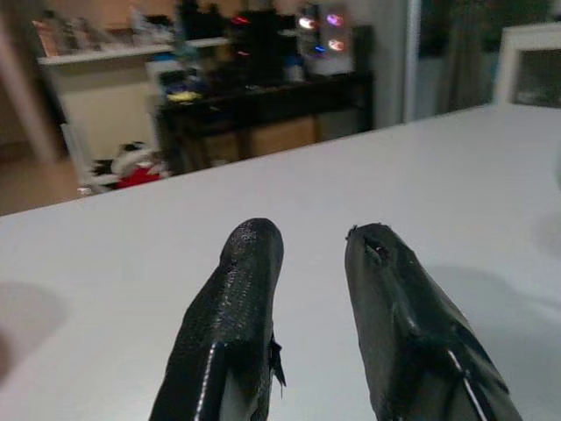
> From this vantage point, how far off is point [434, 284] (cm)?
Looks like 7.0cm.
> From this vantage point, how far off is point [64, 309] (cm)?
It's roughly 34.1cm from the lens.
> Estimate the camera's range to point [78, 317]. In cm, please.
Maybe 32.7cm.
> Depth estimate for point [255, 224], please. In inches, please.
It's about 3.5in away.
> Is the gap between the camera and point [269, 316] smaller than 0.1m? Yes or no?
yes
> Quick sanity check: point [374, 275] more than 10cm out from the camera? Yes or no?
no
